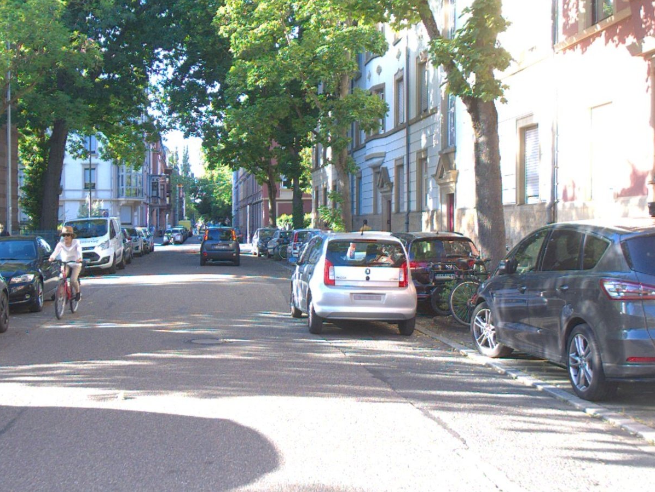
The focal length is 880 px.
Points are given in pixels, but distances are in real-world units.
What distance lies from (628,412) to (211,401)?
12.0 ft

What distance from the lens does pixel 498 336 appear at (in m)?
11.3

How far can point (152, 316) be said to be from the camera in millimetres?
15337

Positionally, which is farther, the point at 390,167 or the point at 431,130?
the point at 390,167

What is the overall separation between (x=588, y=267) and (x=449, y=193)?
18919 mm

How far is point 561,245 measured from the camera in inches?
376

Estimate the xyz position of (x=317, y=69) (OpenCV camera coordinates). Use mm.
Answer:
(-302, -4927, 25916)

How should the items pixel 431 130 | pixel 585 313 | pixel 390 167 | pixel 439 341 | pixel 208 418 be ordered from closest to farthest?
1. pixel 208 418
2. pixel 585 313
3. pixel 439 341
4. pixel 431 130
5. pixel 390 167

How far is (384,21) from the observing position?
1465cm

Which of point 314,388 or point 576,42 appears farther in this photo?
point 576,42

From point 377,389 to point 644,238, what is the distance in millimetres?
2817

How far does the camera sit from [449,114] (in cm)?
2754

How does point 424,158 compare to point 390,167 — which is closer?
point 424,158

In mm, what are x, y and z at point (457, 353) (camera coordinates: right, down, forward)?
(1705, 1337, 11750)

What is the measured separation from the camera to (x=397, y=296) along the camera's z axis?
13.2m

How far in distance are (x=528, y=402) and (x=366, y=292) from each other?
4949mm

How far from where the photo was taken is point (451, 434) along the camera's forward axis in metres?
6.90

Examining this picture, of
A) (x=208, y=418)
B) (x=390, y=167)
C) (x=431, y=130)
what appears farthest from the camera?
(x=390, y=167)

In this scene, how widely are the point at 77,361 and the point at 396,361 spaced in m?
3.80

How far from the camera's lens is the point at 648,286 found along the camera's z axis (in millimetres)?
7908

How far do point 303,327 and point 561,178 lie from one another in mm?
7557

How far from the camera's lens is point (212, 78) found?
134 feet

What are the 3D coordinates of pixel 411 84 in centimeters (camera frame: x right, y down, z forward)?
(300, -550, 3163)
